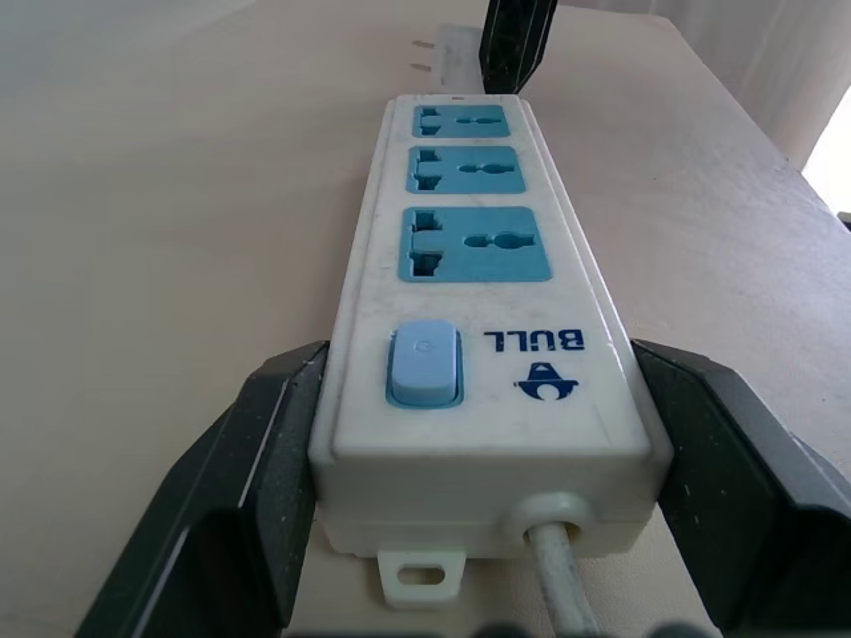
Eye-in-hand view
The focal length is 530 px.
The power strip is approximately 6 cm in width.
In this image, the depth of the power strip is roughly 8 cm.
